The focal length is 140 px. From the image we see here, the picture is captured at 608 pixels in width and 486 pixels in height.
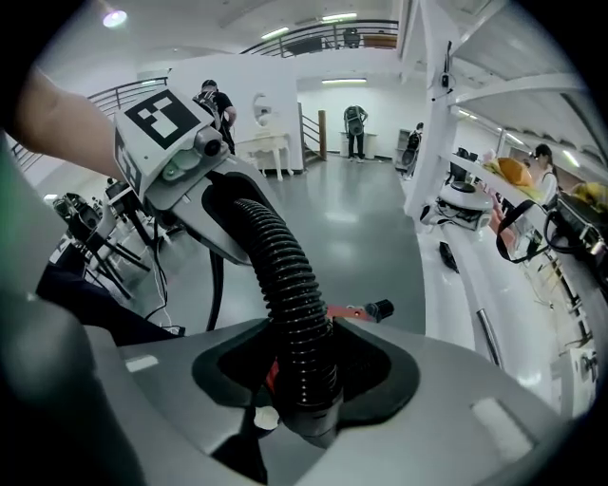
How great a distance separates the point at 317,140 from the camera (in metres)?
3.297

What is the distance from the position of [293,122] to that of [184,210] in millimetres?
2829

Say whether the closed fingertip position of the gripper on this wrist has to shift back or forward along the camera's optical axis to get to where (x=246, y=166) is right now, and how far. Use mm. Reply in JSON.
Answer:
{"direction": "forward", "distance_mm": 44}

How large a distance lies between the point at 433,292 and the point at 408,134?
4.584 metres

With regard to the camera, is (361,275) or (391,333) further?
(361,275)

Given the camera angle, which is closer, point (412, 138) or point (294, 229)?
point (294, 229)

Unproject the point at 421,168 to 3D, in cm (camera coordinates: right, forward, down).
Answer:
(105.8, 98.9, -70.5)

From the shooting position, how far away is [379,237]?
1135 millimetres

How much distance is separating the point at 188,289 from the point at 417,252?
70.23 inches

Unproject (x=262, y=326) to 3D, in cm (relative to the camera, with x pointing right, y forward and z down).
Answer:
(-2.6, 8.4, 5.1)

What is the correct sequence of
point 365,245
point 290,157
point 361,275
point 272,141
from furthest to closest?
1. point 290,157
2. point 272,141
3. point 365,245
4. point 361,275

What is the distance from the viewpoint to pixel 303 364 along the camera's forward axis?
0.080m

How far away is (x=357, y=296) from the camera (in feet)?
2.569

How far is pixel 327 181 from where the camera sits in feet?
7.236

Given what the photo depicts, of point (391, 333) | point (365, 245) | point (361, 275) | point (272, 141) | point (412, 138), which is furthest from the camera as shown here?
point (412, 138)

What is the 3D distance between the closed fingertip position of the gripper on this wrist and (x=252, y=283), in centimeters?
90.2

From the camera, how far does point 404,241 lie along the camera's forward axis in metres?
1.074

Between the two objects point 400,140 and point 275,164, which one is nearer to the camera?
point 275,164

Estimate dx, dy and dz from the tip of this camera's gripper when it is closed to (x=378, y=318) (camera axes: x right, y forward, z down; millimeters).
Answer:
(207, 231, 139)

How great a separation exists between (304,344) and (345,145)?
4.738 metres

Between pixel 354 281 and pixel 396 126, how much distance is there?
15.464 feet

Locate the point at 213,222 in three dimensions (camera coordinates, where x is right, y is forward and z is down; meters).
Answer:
(-0.080, 0.114, -0.021)

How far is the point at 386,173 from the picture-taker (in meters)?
2.573

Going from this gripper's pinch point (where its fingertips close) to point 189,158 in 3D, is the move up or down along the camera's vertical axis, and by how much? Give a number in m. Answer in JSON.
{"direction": "up", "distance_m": 0.135}

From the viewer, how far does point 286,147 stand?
2217mm

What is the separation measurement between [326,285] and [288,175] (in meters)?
2.397

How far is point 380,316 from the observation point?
13.42 inches
